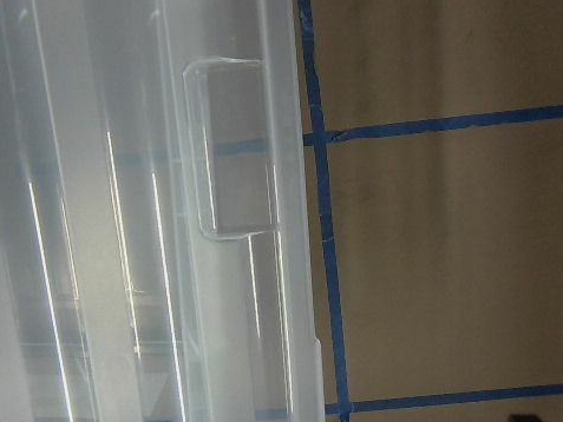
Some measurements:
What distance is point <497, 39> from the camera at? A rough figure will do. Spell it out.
Forty-two centimetres.

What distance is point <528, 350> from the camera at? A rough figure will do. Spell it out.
Forty-six centimetres.

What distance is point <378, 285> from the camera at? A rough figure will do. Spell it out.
Forty-six centimetres.

